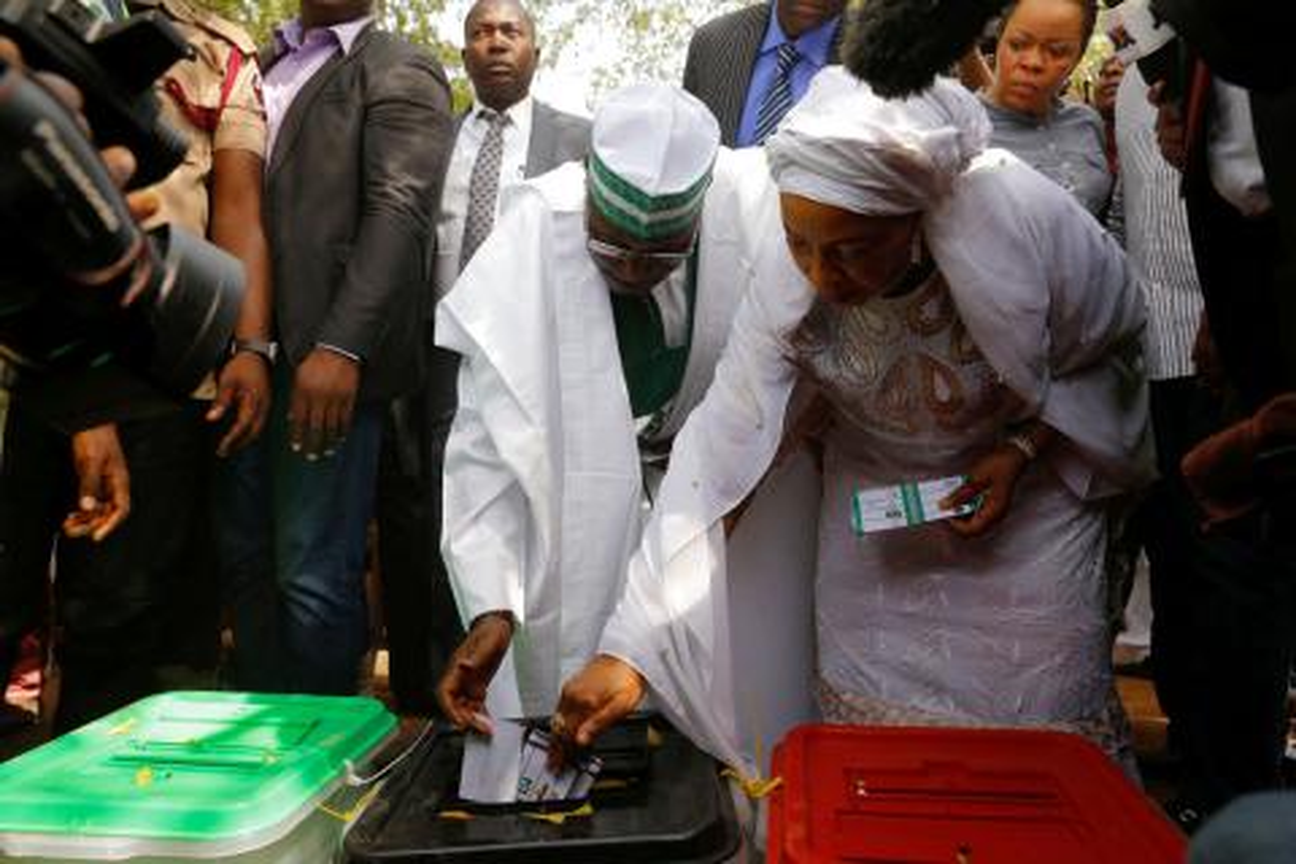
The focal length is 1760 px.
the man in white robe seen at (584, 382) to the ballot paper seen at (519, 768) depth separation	57 cm
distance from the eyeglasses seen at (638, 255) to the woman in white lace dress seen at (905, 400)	46 cm
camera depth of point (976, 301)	220 cm
